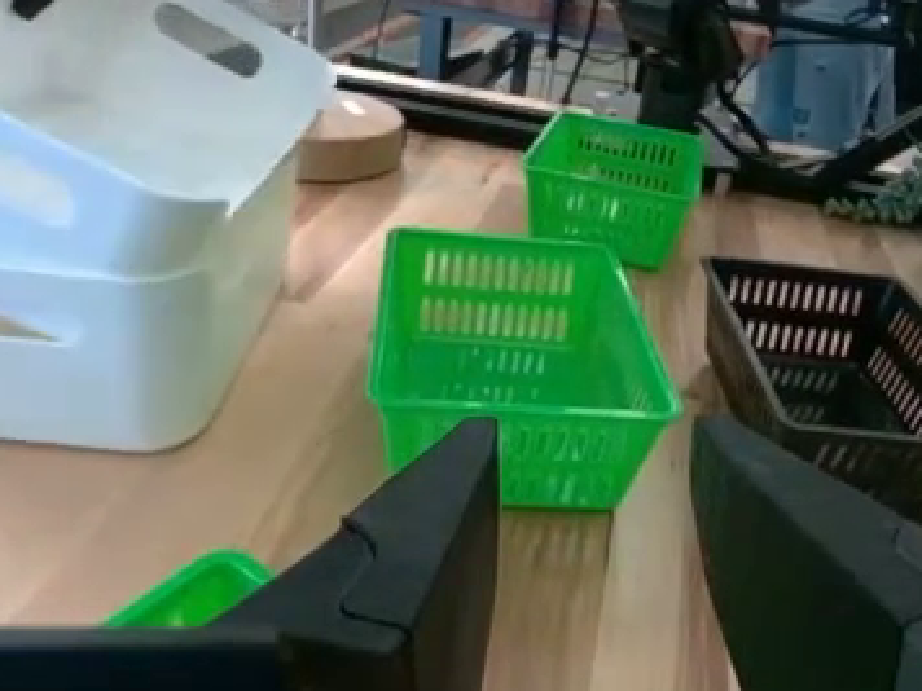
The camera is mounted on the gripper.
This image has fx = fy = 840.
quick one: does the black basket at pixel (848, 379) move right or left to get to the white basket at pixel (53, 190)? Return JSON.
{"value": "left"}

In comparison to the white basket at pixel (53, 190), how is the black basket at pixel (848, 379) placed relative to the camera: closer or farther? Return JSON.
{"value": "farther"}

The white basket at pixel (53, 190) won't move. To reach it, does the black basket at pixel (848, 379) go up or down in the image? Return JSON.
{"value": "up"}

